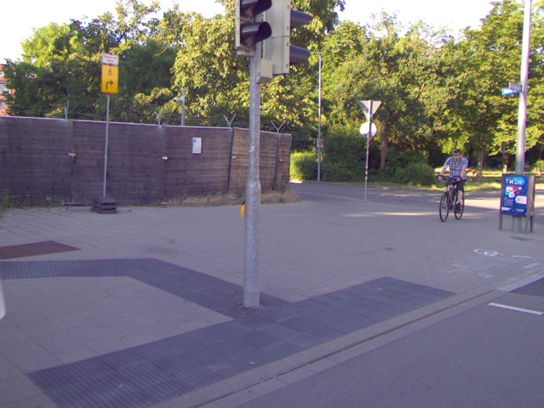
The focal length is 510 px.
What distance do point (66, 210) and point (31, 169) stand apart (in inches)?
60.9

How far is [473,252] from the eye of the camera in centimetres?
939

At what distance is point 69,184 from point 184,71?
270 inches

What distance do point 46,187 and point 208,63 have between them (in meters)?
8.17

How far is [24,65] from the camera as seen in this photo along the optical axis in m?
60.4

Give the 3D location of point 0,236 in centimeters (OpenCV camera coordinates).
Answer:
(-435, 53, 772)

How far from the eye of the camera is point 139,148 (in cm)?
1311

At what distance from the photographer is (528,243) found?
35.0ft

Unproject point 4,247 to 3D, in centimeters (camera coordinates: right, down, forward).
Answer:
(-386, 63, 697)

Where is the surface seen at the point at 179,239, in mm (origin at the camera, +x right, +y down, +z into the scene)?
(-1562, 578, 8625)

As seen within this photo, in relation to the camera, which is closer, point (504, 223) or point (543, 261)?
point (543, 261)

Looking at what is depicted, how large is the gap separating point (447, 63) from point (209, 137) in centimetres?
2323

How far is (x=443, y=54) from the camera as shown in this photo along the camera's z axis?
3293cm

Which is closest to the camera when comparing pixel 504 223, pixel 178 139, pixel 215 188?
pixel 504 223

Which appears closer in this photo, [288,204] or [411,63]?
[288,204]

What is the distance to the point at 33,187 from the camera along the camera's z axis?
38.3 feet

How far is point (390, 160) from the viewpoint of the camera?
36.3 metres

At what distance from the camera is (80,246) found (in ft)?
24.1

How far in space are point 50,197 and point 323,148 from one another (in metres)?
27.3

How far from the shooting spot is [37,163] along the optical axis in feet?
38.3

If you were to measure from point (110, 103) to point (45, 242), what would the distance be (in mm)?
12739

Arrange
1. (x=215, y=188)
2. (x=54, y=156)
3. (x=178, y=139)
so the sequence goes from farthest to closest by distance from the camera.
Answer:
1. (x=215, y=188)
2. (x=178, y=139)
3. (x=54, y=156)

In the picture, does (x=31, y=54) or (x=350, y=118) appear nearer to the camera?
(x=350, y=118)
